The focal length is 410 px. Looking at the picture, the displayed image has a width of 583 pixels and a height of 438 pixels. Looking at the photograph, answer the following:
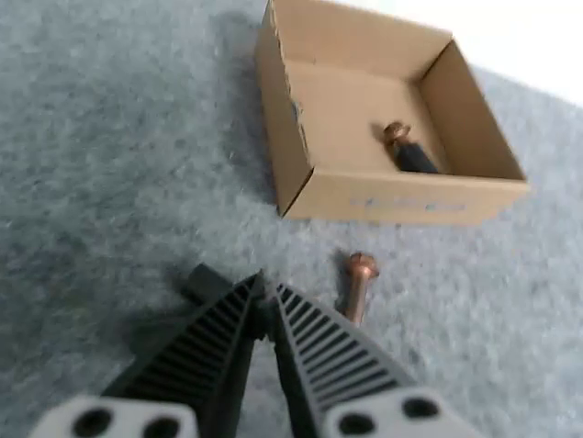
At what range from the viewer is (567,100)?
44.7 centimetres

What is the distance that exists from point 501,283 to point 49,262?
26.2 cm

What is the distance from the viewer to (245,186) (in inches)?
9.52

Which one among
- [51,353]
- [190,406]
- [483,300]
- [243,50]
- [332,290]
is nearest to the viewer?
[190,406]

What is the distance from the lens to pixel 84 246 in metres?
0.193

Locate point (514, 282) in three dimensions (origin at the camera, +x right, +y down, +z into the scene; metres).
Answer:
(0.149, 0.042, 0.278)

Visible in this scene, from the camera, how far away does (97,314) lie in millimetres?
180

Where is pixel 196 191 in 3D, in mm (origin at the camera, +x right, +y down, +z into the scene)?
(-53, -15, 228)

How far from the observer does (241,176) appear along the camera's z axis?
244mm

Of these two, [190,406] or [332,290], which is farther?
[332,290]

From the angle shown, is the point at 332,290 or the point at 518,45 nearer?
the point at 332,290

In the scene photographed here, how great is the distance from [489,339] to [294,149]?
160mm

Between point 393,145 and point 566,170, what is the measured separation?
0.189 metres

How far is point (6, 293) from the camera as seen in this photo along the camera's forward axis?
0.565ft

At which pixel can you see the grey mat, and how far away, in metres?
(108, 183), 0.213 metres

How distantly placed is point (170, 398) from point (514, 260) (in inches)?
10.77

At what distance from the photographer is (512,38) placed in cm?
39.3

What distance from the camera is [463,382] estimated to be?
224 mm
